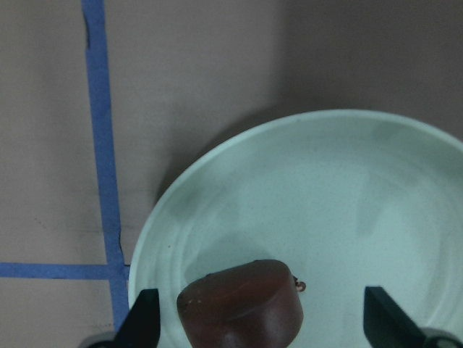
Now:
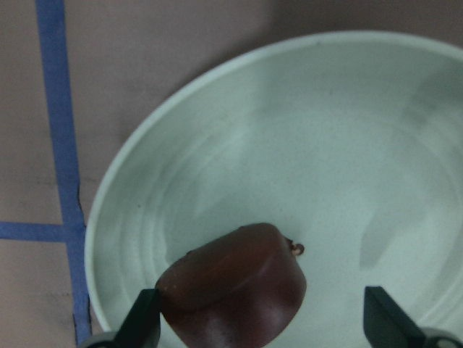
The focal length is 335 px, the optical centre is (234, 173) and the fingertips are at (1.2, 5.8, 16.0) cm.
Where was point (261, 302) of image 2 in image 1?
[271, 323]
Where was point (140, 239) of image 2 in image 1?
[170, 274]
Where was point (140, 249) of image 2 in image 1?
[170, 282]
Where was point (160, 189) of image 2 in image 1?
[185, 232]
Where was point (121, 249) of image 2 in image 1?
[155, 283]
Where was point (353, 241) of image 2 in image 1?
[347, 267]
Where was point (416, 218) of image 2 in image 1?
[399, 246]
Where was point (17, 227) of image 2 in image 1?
[69, 268]
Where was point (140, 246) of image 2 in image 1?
[170, 279]
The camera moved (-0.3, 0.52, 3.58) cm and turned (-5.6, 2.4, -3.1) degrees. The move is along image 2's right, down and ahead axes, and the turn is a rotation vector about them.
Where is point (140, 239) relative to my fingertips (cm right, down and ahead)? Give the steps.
Same point in image 1: (170, 274)
Lens distortion: small
With the camera's turn undone = (170, 274) rotated by (5.6, -2.4, 3.1) degrees = (153, 236)
Parallax in x = 153 - 140 = 13 px
Pixels from centre = 153 - 234 = -81 px
Depth = (focal length * move right - pixels from centre * move ahead) / parallax = (335 * (-0.3) - (-81) * 3.58) / 13 = (-100.5 - (-289.98)) / 13 = 189.48 / 13 = 14.6 cm
Right of the camera = (x - centre x) * depth / focal length = (140 - 234) * 14.6 / 335 = -4.1 cm
Down from the camera = (y - centre y) * depth / focal length = (239 - 173) * 14.6 / 335 = 2.9 cm
From the fingertips = (right, down, depth) - fingertips = (-4.1, 2.9, 14.6) - (1.2, 5.8, 16.0) = (-5.3, -2.9, -1.4) cm
Is that point where the fingertips would close? no
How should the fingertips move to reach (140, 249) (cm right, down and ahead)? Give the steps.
Same point in image 1: (170, 282)
Lens distortion: small
With the camera's turn undone = (170, 282) rotated by (5.6, -2.4, 3.1) degrees = (152, 244)
Parallax in x = 152 - 140 = 12 px
Pixels from centre = 152 - 234 = -82 px
Depth = (focal length * move right - pixels from centre * move ahead) / parallax = (335 * (-0.3) - (-82) * 3.58) / 12 = (-100.5 - (-293.56)) / 12 = 193.06 / 12 = 16.1 cm
Right of the camera = (x - centre x) * depth / focal length = (140 - 234) * 16.1 / 335 = -4.5 cm
Down from the camera = (y - centre y) * depth / focal length = (249 - 173) * 16.1 / 335 = 3.7 cm
From the fingertips = (right, down, depth) - fingertips = (-4.5, 3.7, 16.1) - (1.2, 5.8, 16.0) = (-5.7, -2.1, 0.1) cm
Is that point where the fingertips would close? no
